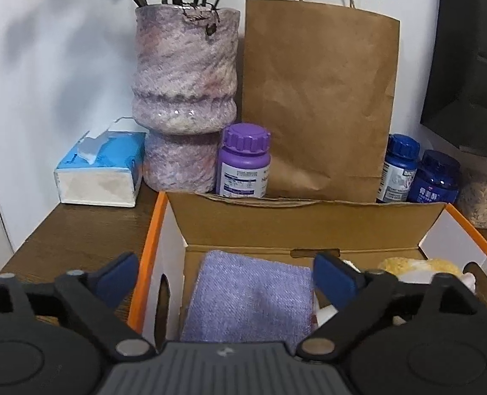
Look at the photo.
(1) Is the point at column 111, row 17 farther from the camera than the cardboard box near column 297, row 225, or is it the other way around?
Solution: The point at column 111, row 17.
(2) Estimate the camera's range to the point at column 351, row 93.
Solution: 35.9 centimetres.
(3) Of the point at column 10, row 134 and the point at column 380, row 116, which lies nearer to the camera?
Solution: The point at column 380, row 116.
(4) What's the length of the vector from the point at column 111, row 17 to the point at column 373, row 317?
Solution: 50.0 centimetres.
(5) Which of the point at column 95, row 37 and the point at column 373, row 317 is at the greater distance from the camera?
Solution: The point at column 95, row 37.
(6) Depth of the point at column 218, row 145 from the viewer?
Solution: 39.3 centimetres.
